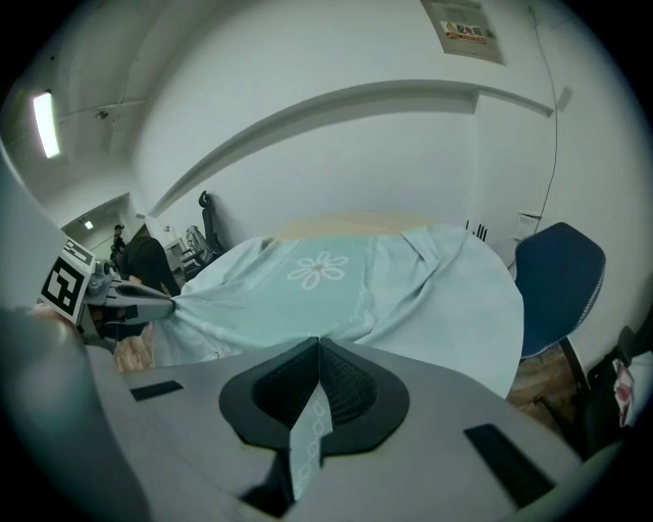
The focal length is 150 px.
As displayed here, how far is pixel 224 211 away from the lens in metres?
1.489

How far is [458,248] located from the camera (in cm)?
33.4

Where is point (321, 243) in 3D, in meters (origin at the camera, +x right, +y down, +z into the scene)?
(-0.010, -0.065, 0.523)

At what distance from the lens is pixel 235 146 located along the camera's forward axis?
106.0cm

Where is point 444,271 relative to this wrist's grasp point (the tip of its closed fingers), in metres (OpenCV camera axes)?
(0.261, -0.033, 0.174)

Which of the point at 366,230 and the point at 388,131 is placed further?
the point at 388,131

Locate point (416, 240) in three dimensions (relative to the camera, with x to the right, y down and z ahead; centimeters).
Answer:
(26.6, -6.4, 40.6)

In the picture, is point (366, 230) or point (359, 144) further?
point (359, 144)

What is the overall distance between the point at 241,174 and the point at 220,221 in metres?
0.682

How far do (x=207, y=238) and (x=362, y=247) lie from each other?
179.2 centimetres

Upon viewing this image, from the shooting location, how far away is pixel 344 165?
952 mm

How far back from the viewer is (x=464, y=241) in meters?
0.354

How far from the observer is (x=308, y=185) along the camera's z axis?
43.27 inches

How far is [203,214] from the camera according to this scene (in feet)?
4.872

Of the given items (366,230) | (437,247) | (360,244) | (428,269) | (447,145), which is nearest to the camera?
(428,269)

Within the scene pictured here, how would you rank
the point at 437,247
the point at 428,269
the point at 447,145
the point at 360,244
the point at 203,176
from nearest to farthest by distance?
the point at 428,269 < the point at 437,247 < the point at 360,244 < the point at 447,145 < the point at 203,176

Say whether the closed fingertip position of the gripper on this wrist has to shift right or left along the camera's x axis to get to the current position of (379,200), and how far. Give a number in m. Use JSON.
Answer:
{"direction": "right", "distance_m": 0.387}

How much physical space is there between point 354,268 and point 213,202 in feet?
6.123

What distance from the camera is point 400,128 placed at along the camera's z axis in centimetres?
72.0

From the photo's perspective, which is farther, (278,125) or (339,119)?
(278,125)

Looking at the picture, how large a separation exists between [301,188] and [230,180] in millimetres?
785

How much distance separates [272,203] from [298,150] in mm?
498

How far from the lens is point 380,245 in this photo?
43.0 centimetres

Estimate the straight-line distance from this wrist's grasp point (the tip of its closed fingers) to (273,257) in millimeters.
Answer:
435

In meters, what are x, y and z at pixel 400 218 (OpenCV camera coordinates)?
(0.312, -0.180, 0.587)

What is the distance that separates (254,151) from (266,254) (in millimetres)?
1098
